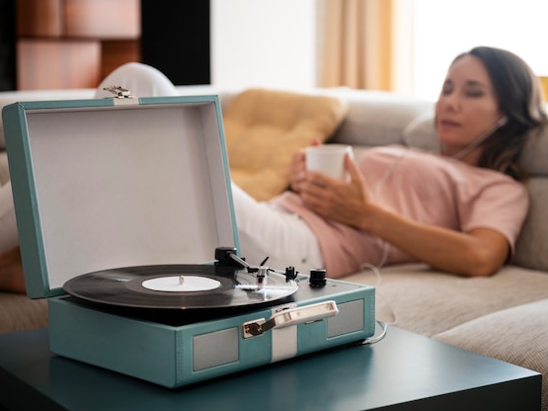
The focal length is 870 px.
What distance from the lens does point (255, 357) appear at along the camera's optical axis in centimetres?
101

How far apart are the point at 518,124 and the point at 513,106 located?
5 centimetres

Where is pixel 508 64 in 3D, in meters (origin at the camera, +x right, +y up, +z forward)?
(0.56, 0.34, 2.08)

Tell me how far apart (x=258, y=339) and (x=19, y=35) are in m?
4.00

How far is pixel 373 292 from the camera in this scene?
1162 mm

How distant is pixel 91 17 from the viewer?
480cm

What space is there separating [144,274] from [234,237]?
0.18 meters

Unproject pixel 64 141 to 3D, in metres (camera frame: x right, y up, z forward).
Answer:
(-0.29, 0.09, 1.20)

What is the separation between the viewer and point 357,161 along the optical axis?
2.38m

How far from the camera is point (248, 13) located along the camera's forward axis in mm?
4622

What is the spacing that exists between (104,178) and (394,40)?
3.23m

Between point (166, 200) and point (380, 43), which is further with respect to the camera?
point (380, 43)

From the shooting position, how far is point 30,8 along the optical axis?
4.62 metres

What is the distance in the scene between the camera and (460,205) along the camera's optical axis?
6.69 feet

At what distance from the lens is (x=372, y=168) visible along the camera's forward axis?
2.18 meters

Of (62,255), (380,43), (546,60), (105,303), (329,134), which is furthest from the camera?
(380,43)

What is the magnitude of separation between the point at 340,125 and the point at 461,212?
0.63 m

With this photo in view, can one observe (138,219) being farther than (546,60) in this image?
No

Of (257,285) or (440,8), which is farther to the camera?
(440,8)

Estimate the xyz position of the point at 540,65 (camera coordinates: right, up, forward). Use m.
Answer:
(1.13, 0.59, 3.66)

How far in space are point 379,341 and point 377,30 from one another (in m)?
3.36

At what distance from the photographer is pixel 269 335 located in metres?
1.02

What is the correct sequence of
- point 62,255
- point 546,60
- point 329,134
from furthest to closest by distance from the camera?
point 546,60, point 329,134, point 62,255
